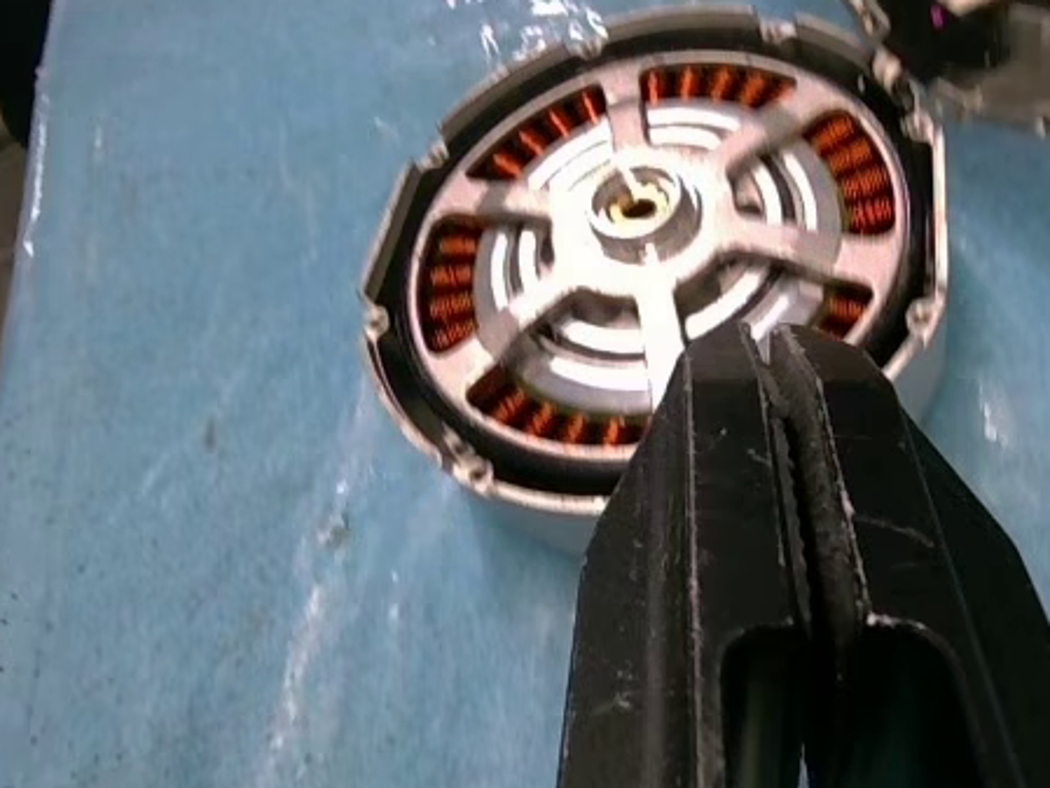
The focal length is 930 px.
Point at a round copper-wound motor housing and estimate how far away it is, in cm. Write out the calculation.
Pixel: (679, 174)
Edge pixels: (375, 372), (941, 149)
Size in the image = √((941 − 375)² + (372 − 149)²) = 608 px
Physical size ≈ 9.0 cm
Distance from the camera = focal length × physical size ÷ size in the image = 930 × 9.0 ÷ 608 = 13.8 cm
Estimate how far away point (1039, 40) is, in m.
0.140
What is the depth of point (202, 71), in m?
0.242
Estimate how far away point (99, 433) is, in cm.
18.4
